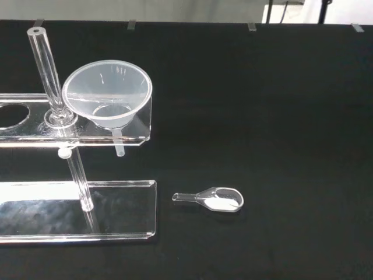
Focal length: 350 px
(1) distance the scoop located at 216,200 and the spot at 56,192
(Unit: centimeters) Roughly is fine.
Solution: 24 centimeters.
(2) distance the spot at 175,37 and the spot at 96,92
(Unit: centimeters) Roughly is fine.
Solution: 53 centimeters.
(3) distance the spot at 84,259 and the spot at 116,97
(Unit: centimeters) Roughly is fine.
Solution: 22 centimeters.
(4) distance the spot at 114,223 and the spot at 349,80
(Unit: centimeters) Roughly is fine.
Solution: 59 centimeters.
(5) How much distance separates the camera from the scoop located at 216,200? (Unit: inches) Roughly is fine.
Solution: 21 inches.
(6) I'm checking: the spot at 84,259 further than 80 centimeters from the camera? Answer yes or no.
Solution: No.
